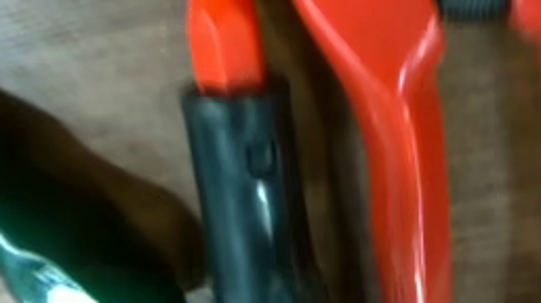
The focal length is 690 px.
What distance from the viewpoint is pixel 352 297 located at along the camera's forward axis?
13.6cm

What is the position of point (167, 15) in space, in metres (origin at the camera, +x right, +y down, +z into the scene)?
(-0.017, -0.024, 0.120)

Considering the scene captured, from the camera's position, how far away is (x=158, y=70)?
0.124 metres

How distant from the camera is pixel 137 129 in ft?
0.422

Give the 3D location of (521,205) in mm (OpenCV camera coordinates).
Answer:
(47, 10, 123)

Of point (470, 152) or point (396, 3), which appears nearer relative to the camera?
point (396, 3)

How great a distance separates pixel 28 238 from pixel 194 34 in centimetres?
4.5

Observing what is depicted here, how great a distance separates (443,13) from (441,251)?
0.038 meters

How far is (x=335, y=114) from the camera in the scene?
0.122 meters

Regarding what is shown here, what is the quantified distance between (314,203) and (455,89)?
0.034m

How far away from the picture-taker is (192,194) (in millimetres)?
132

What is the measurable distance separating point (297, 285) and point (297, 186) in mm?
17

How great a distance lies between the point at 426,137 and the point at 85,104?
6.3 centimetres

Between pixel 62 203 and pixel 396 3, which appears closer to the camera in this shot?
pixel 396 3

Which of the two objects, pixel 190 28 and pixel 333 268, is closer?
pixel 190 28

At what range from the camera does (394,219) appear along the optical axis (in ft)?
0.351

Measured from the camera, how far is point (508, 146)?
0.119m

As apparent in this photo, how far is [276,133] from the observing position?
11.0 cm

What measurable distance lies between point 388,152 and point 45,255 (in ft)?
0.198

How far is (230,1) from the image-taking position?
0.341ft

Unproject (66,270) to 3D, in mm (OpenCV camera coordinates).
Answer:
(-33, 20, 120)
